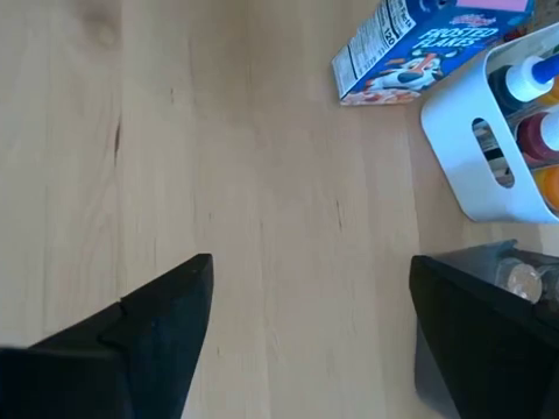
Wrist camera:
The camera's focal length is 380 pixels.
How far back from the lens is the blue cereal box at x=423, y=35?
22.8 cm.
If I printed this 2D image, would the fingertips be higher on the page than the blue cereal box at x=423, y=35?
No.
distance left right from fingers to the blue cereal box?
Right by 7.6 cm.
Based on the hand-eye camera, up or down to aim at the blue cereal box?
Up.
